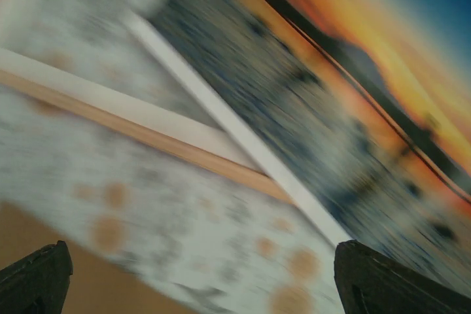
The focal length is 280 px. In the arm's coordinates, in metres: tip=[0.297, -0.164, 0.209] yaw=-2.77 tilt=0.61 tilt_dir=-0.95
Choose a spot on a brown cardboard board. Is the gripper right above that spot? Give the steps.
Brown cardboard board: at (106, 290)
Spot straight below the gripper: (236, 220)
Gap right in the picture: about -0.134 m
Gap up in the picture: about -0.070 m
Picture right, in the arm's axes = (cos(yaw), sin(yaw)) = (cos(-2.77), sin(-2.77)) = (-0.932, -0.363)
Picture up, in the arm's axes = (-sin(yaw), cos(yaw)) = (0.363, -0.932)
Move = gap right * picture right + gap up * picture up = -0.134 * (-0.932, -0.363) + (-0.070) * (0.363, -0.932) = (0.099, 0.114) m
Target = tip + move = (0.297, -0.164) + (0.099, 0.114) = (0.396, -0.050) m
Distance to move = sqrt(0.099^2 + 0.114^2) = 0.151 m
Lined up (within 0.02 m)? 0.151 >= 0.02, so no
